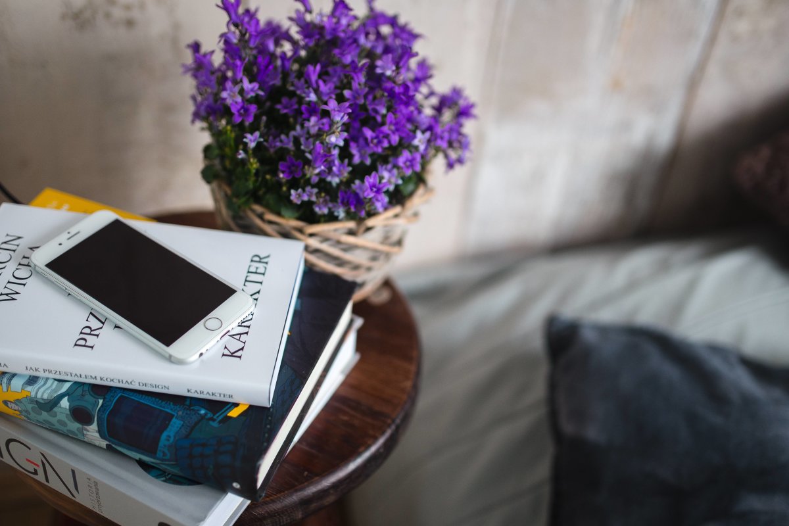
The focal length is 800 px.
depth reading for the wicker basket at (334, 237):
22.6 inches
the white smartphone at (143, 286) z-depth:
20.9 inches
Euclidean distance the white smartphone at (143, 286) to the wicker basket at (334, 237):
5.3 inches
3D dist the spot at (57, 48) to the spot at (385, 73):
12.9 inches
